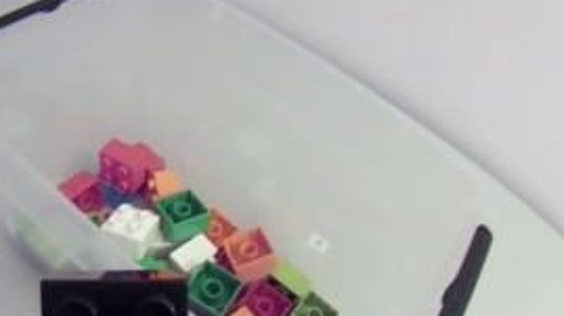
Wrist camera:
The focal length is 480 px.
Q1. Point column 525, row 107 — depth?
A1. 53.8 cm

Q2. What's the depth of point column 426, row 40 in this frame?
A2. 56.1 cm

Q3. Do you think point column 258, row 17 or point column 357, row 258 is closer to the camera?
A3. Point column 357, row 258

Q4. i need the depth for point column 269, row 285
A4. 34.6 cm

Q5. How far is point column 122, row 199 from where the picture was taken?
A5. 36.2 cm

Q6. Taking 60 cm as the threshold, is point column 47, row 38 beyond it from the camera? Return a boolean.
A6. False

